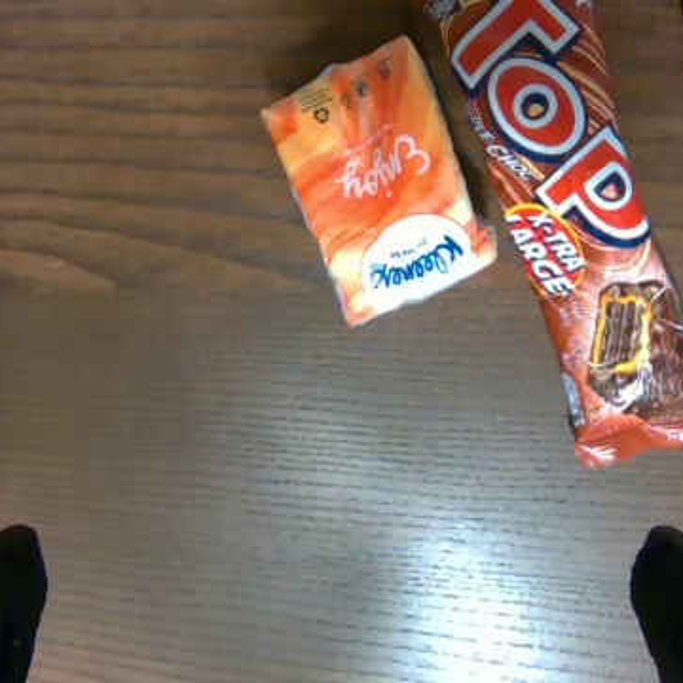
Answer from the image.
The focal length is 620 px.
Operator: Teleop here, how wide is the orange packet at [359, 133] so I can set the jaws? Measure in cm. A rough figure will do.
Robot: around 5 cm
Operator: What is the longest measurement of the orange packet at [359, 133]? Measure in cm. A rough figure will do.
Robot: around 7 cm
